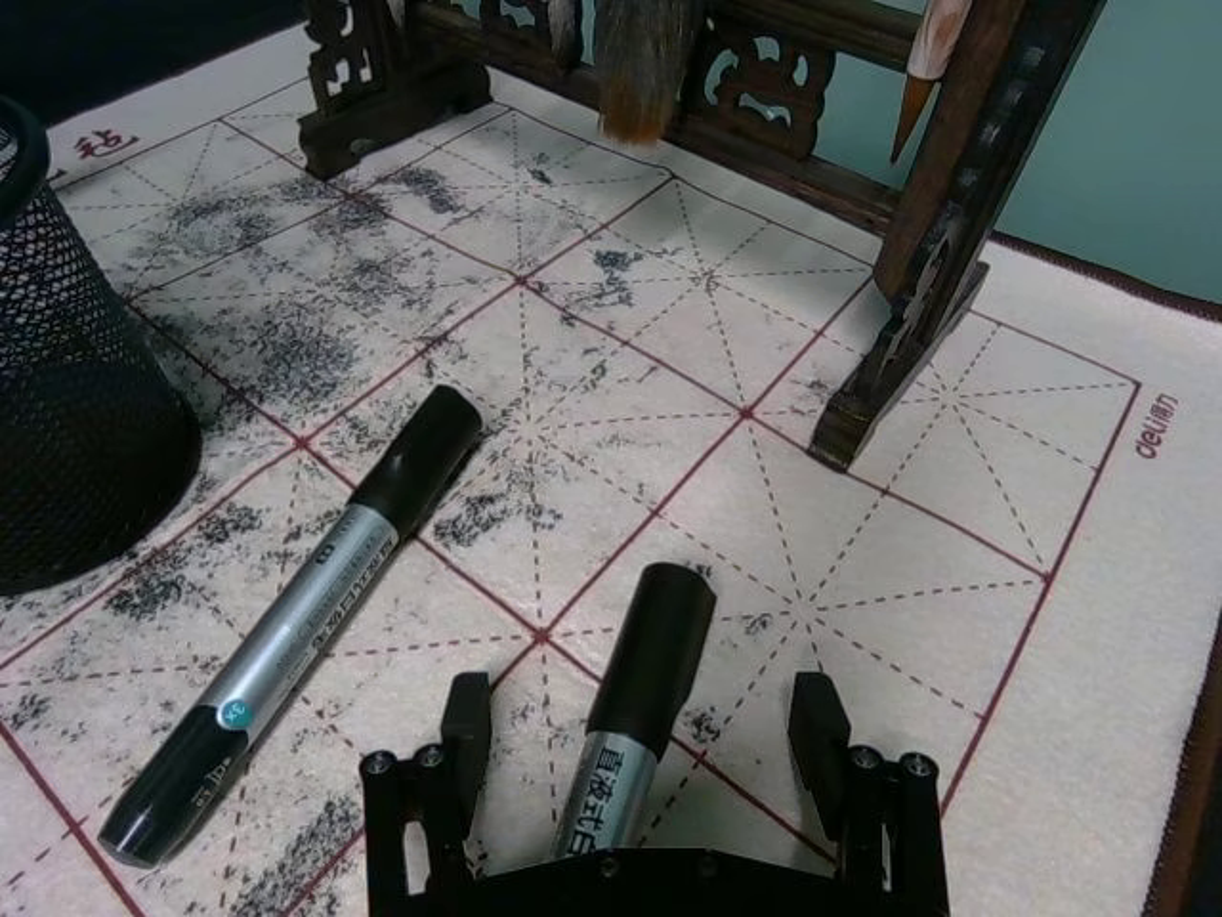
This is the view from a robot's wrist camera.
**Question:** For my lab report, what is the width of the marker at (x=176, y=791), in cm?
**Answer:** About 1.7 centimetres across.

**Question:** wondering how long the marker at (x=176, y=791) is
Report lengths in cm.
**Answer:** I'd say 13.4 centimetres.

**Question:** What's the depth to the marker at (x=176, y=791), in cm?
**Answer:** Depth: 15.7 centimetres.

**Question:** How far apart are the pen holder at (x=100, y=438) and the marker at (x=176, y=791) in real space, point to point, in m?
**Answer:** approx 0.090 metres

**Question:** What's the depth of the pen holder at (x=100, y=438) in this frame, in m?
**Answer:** 0.189 metres, roughly.

